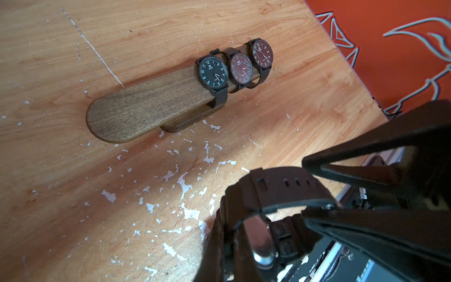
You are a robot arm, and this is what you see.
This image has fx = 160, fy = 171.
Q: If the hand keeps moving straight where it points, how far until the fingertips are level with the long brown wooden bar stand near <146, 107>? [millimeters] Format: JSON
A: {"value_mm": 108}
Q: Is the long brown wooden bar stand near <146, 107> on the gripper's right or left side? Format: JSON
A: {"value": "left"}
